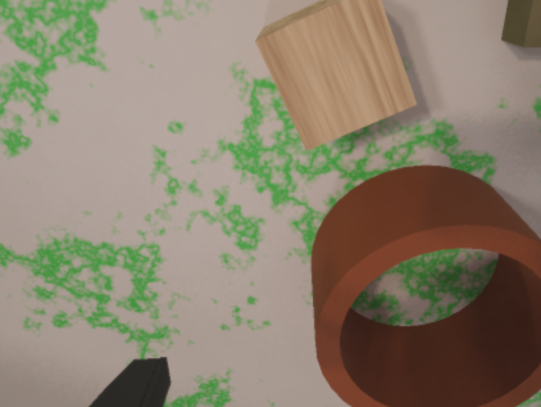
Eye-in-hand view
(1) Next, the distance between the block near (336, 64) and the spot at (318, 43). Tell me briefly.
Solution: About 0.8 centimeters.
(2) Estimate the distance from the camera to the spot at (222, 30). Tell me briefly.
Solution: Depth: 16.0 centimeters.
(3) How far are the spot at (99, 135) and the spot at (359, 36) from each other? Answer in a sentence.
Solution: My estimate is 11.0 centimeters.
